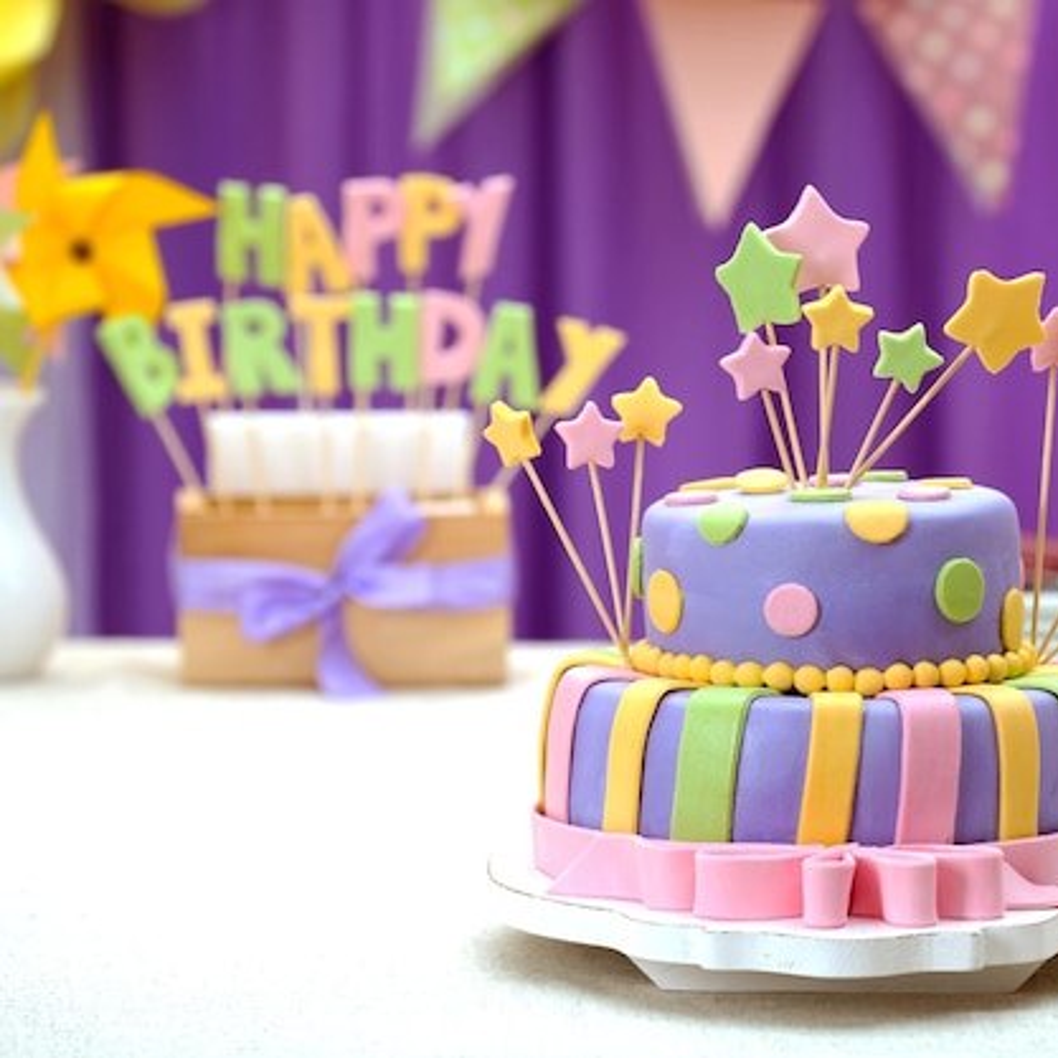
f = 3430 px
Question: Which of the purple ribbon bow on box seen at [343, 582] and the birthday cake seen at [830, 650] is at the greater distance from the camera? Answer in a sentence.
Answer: Depth comparison of the purple ribbon bow on box seen at [343, 582] and the birthday cake seen at [830, 650]: the farther is the purple ribbon bow on box.

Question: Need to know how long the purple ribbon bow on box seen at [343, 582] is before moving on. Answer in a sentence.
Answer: In real life, the purple ribbon bow on box seen at [343, 582] is about 22 centimetres long.

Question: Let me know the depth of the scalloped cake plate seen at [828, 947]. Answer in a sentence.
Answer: The scalloped cake plate seen at [828, 947] lies at roughly 138 centimetres from the camera.

